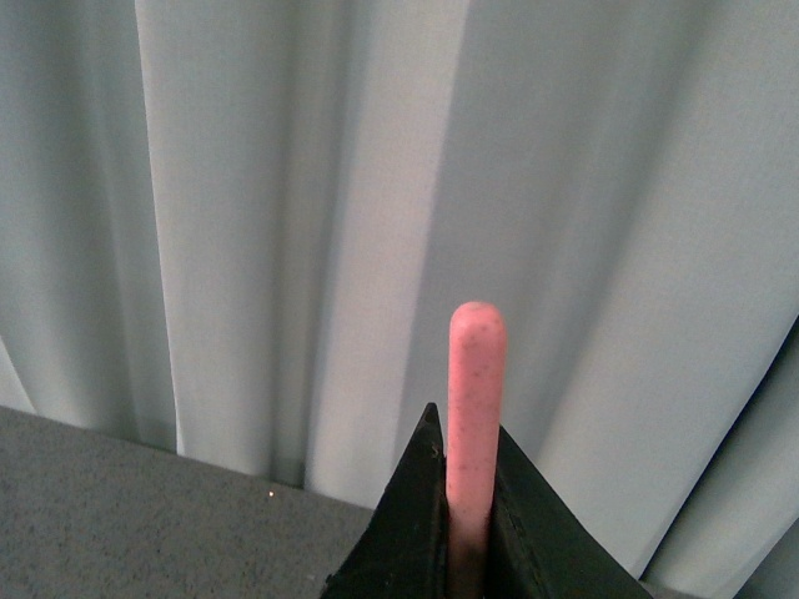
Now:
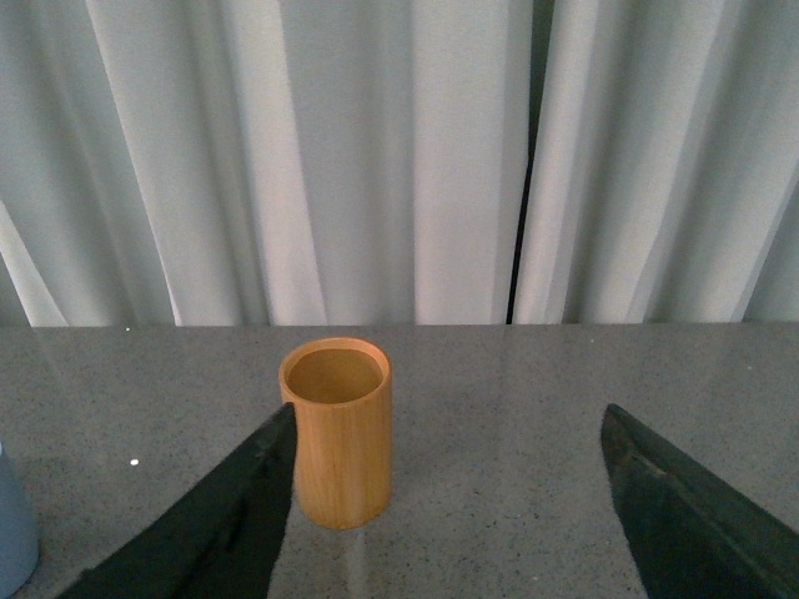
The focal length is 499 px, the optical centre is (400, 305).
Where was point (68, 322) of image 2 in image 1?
[36, 410]
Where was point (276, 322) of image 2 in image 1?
[315, 484]
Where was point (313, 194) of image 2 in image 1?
[420, 354]
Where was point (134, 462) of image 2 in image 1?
out of view
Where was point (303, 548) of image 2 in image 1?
out of view
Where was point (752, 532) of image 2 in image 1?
on the gripper
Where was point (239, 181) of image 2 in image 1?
[310, 292]
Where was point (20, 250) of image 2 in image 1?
out of view
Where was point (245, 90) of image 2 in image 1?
[352, 178]
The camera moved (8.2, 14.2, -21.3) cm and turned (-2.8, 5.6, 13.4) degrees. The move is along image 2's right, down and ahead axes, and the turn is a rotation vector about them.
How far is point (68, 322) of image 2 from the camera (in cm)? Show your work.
Same point in image 1: (36, 410)
Lens distortion: small
Corrected for the turn = (36, 410) rotated by (2.8, -5.6, -13.4) degrees = (-4, 484)
Shift in y = 484 - 322 = 162 px
Pixels from centre = 484 - 305 = 179 px
Depth = (focal length * move down - pixels from centre * move ahead) / shift = (499 * 14.2 - 179 * (-21.3)) / 162 = (7085.8 - (-3812.7)) / 162 = 10898.5 / 162 = 67.3 cm
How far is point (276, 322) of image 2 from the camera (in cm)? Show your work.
Same point in image 1: (315, 484)
Lens distortion: small
Corrected for the turn = (315, 484) rotated by (2.8, -5.6, -13.4) degrees = (308, 480)
Shift in y = 480 - 322 = 158 px
Pixels from centre = 480 - 305 = 175 px
Depth = (focal length * move down - pixels from centre * move ahead) / shift = (499 * 14.2 - 175 * (-21.3)) / 158 = (7085.8 - (-3727.5)) / 158 = 10813.3 / 158 = 68.4 cm
